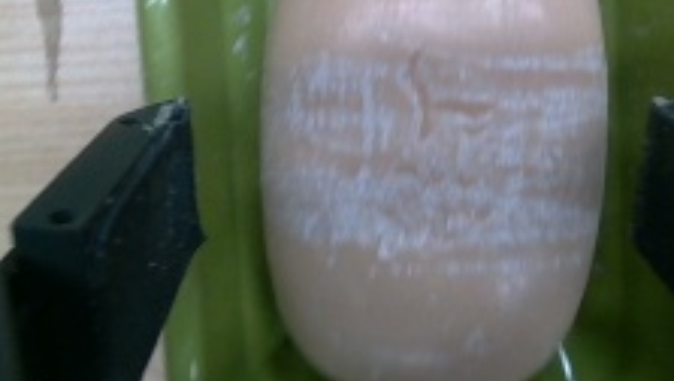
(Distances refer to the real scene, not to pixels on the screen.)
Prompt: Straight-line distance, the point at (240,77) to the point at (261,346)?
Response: 5.3 centimeters.

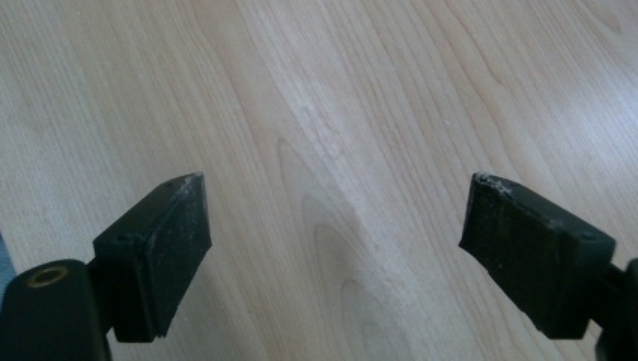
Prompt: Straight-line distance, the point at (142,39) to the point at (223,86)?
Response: 4.6 centimeters.

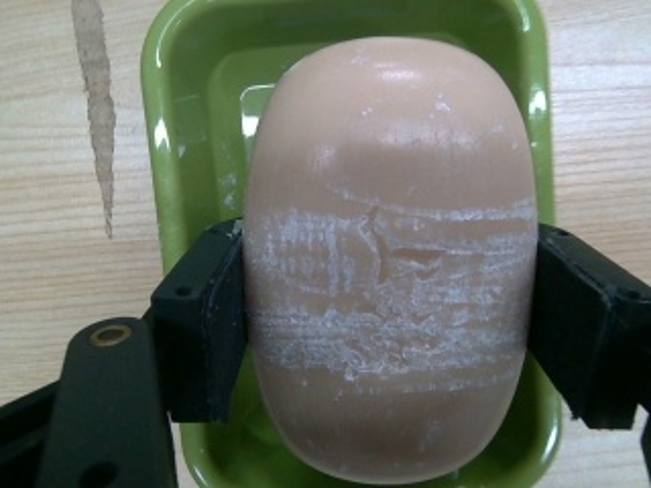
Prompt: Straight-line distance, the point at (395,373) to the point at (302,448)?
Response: 2.5 centimeters.

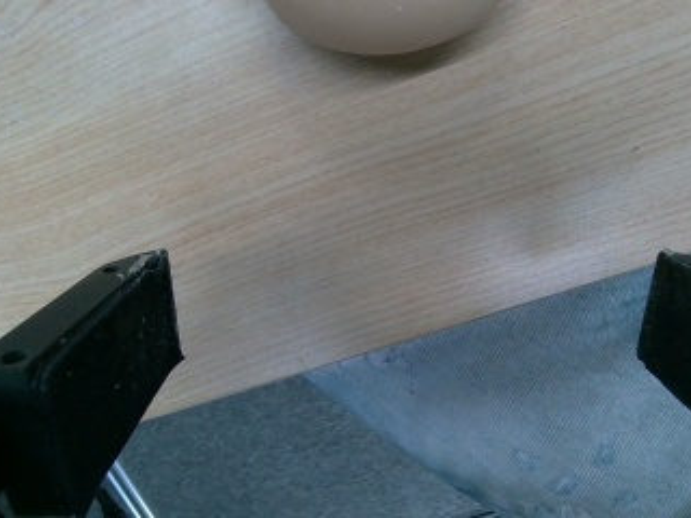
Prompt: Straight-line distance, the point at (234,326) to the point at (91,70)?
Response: 6.9 centimeters.

